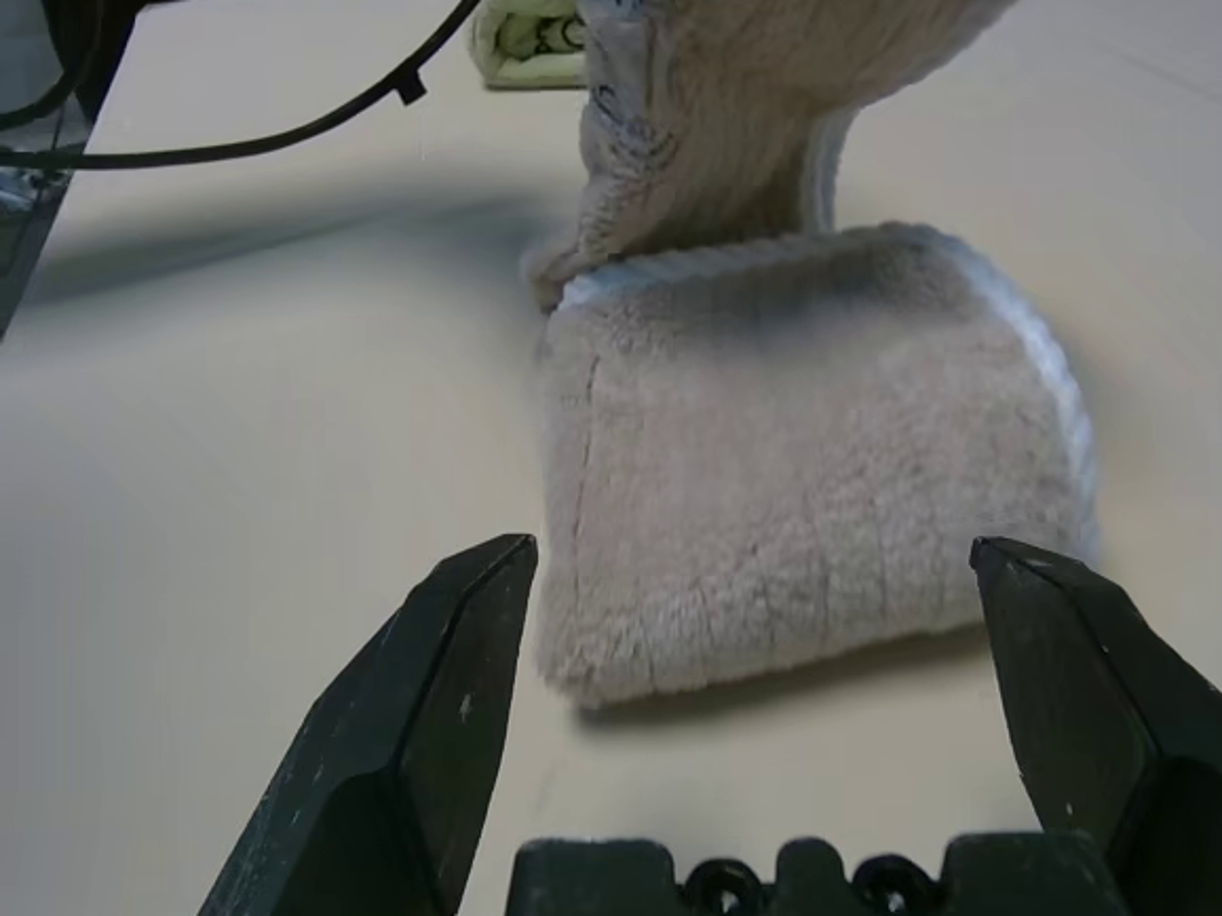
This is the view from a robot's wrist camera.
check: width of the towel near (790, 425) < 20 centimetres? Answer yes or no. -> Yes
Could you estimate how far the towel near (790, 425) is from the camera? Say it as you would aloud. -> Twenty centimetres
